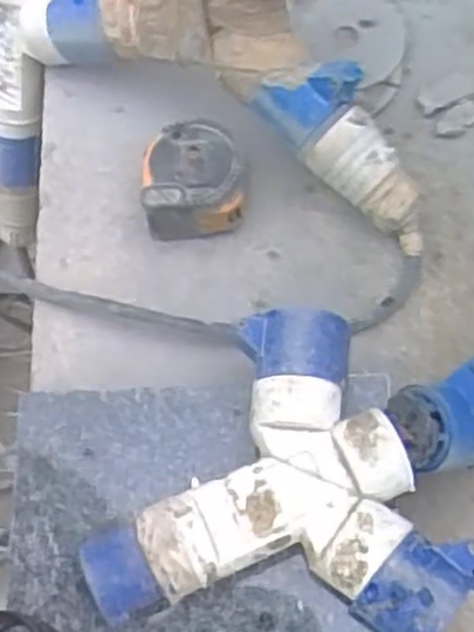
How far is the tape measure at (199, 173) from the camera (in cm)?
56.3
